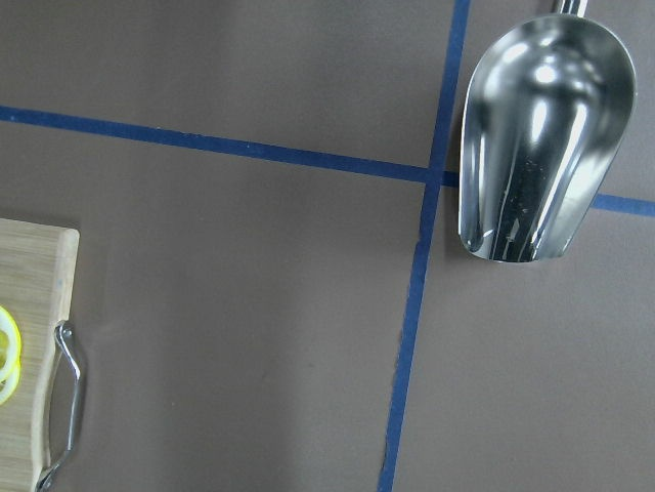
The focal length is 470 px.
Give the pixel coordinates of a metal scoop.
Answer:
(537, 132)

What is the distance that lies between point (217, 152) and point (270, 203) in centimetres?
5.0

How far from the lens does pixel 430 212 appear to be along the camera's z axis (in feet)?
1.06

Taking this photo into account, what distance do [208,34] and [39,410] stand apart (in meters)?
0.28

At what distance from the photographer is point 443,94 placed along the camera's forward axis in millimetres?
319

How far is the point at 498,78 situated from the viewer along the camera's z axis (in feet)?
0.96

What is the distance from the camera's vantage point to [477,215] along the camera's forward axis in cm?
30.8

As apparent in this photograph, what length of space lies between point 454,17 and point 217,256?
8.96 inches

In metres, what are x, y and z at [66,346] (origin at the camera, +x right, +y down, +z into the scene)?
(-0.177, 0.069, 0.318)

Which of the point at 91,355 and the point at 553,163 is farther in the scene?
the point at 91,355

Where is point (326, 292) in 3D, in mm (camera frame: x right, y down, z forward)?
(-1, 33, 325)

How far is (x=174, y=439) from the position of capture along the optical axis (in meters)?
0.33

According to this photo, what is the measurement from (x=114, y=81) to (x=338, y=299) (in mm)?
213

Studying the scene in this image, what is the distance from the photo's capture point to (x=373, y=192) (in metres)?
0.32

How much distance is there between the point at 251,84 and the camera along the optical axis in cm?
32.1

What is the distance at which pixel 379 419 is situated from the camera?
0.33 metres

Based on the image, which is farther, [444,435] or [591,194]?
[444,435]
